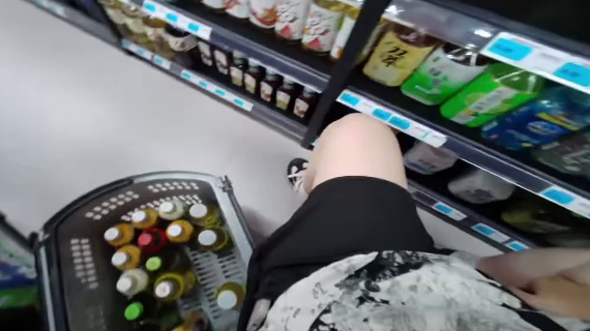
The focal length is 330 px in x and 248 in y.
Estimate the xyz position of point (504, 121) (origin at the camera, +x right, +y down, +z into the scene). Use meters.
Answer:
(0.369, -0.110, 0.619)

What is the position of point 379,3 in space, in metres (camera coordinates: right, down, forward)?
(0.115, -0.289, 0.412)

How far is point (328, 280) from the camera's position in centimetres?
44.9

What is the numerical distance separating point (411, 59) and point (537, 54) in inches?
8.55

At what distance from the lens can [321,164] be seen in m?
0.57

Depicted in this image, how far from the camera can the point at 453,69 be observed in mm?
566

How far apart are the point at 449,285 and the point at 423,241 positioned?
14.0 cm

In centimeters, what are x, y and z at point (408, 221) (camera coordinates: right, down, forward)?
(16.3, 10.1, 53.7)

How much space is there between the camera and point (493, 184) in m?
0.86

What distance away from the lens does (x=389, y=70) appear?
63.5 cm

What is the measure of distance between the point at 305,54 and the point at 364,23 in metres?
0.25

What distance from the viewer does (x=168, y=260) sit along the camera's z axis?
0.79 metres

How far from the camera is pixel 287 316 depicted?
420 millimetres

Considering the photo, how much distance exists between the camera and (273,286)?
50.7cm

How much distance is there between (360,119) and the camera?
1.986 feet

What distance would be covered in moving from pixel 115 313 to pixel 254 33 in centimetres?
86.1
